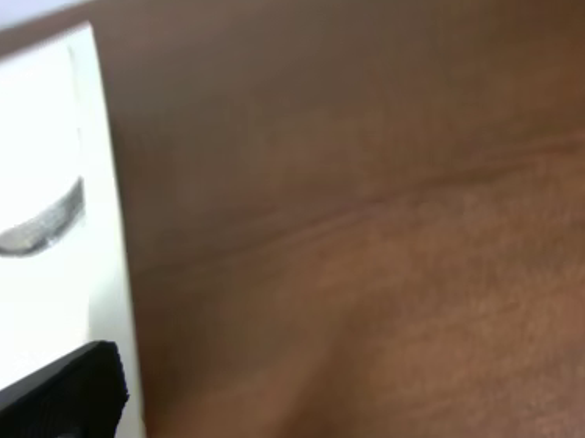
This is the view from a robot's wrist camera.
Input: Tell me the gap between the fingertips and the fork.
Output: 12.1 inches
